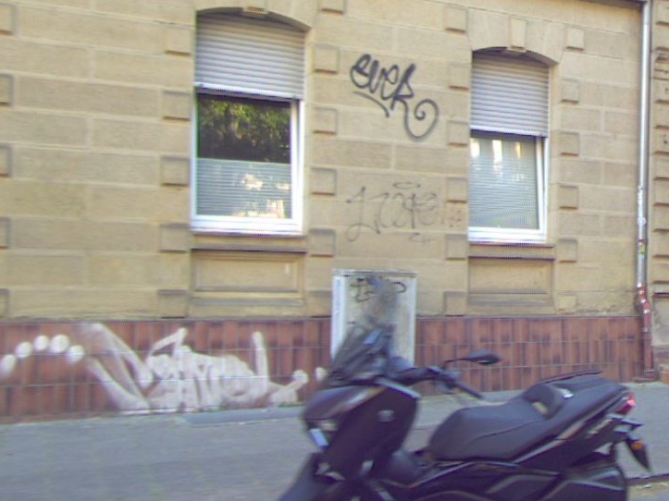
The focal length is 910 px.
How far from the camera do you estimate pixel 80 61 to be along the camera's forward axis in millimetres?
8645

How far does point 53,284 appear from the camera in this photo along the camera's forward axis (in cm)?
860

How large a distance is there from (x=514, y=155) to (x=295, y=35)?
2803 mm

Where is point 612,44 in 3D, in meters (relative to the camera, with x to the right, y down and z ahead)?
(3.24, -2.34, 10.32)

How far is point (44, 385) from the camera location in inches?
332

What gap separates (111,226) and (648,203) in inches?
228

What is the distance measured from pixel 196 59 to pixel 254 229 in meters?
1.65

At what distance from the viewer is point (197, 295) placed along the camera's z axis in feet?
29.4

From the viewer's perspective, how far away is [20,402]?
330 inches

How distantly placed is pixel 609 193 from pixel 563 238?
0.81 m

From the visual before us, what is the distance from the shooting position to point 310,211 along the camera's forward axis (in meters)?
9.25

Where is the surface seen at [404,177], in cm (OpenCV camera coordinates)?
(75, -74, 954)

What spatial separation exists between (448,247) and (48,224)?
3794 mm

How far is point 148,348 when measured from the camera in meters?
8.67

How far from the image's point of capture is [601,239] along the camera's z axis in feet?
33.5

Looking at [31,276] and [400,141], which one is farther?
[400,141]

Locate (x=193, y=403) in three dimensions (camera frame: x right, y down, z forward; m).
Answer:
(-1.23, 1.34, 8.73)

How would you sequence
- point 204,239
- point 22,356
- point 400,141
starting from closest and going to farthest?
point 22,356, point 204,239, point 400,141

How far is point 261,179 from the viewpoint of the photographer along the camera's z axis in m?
9.52

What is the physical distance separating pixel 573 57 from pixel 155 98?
4.54 metres

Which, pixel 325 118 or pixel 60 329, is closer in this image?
pixel 60 329

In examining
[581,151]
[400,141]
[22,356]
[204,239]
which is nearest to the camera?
[22,356]
